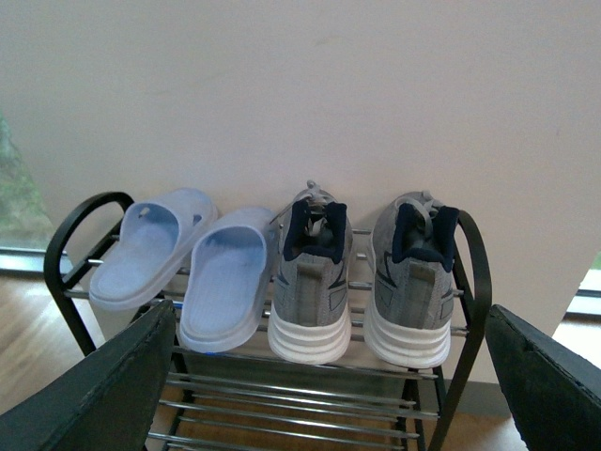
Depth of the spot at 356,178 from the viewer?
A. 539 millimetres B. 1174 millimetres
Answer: A. 539 millimetres
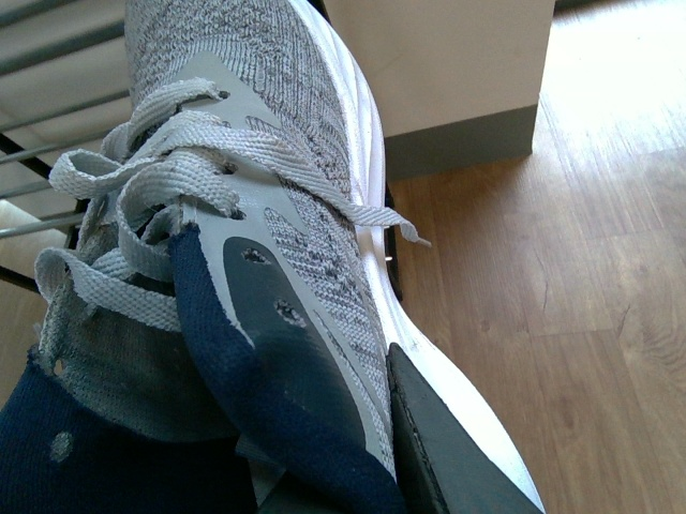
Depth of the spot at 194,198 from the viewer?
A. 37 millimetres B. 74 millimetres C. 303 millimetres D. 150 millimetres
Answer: B. 74 millimetres
